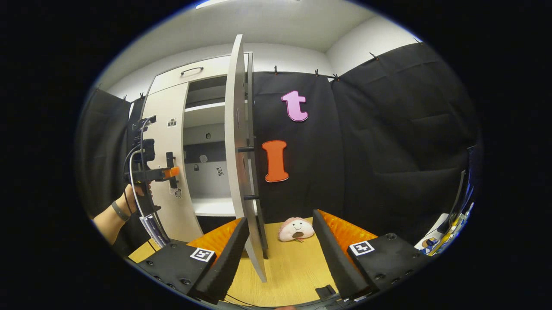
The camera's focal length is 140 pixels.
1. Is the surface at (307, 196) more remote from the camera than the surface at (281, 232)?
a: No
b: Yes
b
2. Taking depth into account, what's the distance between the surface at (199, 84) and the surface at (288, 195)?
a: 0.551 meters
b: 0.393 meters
b
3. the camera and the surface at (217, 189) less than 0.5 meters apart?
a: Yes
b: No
a
